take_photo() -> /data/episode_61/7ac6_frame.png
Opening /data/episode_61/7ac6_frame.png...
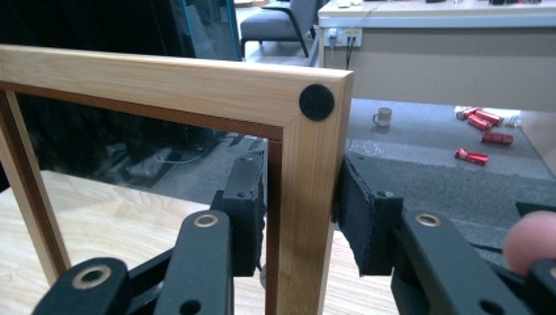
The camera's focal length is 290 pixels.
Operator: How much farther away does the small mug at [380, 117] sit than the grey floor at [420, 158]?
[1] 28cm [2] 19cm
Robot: [1] 28cm
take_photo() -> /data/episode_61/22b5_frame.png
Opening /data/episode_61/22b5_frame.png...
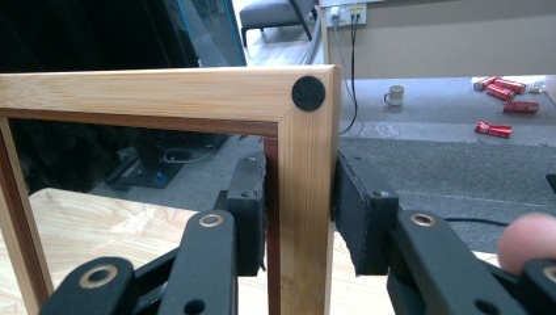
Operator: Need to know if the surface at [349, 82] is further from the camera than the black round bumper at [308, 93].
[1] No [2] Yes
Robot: [2] Yes
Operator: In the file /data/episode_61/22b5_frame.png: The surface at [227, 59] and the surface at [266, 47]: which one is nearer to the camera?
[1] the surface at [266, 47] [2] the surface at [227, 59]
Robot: [2] the surface at [227, 59]
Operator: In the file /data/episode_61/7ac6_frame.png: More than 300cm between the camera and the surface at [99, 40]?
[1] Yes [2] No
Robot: [2] No
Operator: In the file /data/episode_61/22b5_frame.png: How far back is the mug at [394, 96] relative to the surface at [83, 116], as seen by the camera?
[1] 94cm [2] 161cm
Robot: [2] 161cm
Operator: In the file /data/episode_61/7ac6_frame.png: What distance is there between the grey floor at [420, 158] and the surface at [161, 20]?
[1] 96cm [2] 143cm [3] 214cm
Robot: [2] 143cm
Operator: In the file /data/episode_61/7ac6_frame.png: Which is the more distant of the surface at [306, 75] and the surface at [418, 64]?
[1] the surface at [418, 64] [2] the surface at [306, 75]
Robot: [1] the surface at [418, 64]
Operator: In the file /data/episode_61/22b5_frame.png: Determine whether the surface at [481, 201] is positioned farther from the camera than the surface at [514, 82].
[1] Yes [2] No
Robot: [2] No
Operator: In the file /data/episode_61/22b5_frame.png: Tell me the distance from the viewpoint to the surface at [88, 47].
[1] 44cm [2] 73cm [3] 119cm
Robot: [3] 119cm
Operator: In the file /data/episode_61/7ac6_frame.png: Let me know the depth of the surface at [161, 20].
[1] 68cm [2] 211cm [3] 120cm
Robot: [3] 120cm
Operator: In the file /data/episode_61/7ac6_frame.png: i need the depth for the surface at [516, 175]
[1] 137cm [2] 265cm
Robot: [1] 137cm
